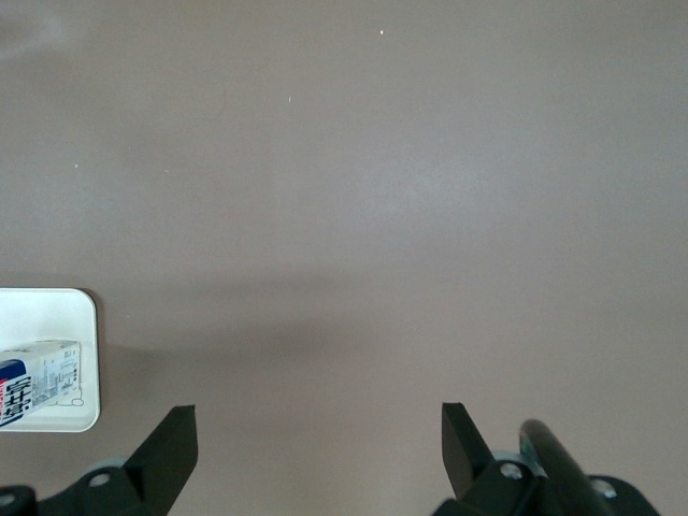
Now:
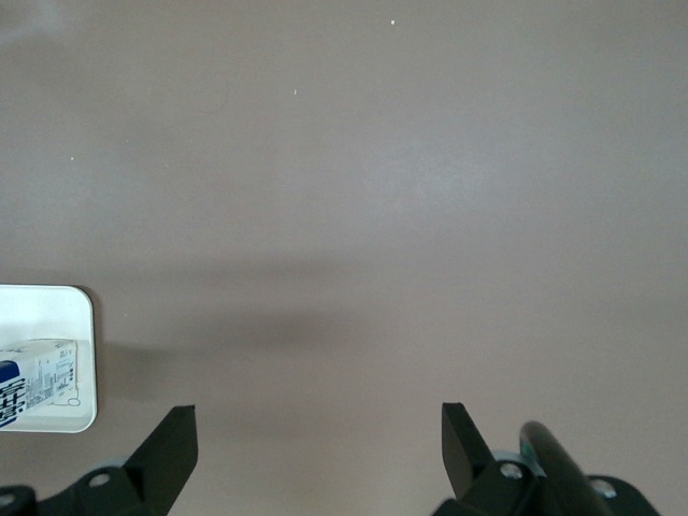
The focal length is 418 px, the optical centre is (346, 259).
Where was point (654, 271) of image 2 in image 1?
[639, 266]
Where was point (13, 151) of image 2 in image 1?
[20, 159]
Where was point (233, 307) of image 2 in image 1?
[232, 307]
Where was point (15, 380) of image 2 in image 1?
[22, 378]
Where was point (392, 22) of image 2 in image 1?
[381, 31]
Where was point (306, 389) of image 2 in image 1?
[304, 386]
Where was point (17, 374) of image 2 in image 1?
[24, 372]
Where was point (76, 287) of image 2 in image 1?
[80, 290]
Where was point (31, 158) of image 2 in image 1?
[37, 166]
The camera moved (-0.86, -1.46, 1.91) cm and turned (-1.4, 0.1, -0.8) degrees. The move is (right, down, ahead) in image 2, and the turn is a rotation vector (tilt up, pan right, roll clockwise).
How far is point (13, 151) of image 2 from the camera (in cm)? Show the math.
In image 1: (20, 159)
Lens distortion: small
Corrected for the turn = (20, 159) rotated by (1.4, -0.1, 0.8) degrees = (18, 143)
Disparity in y = 143 - 151 = -8 px, too small to triangulate
Depth ≈ 57.5 cm
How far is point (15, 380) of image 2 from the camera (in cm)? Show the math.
In image 1: (22, 378)
Lens distortion: small
Corrected for the turn = (22, 378) rotated by (1.4, -0.1, 0.8) degrees = (21, 363)
Disparity in y = 363 - 380 = -17 px
Pixels from centre = 363 - 259 = 104 px
Depth = (focal length × move down - pixels from centre × move ahead) / disparity = (418 × (-1.46) - 104 × 1.91) / (-17) = (-610.28 - 198.64) / (-17) = -808.92 / (-17) = 47.6 cm
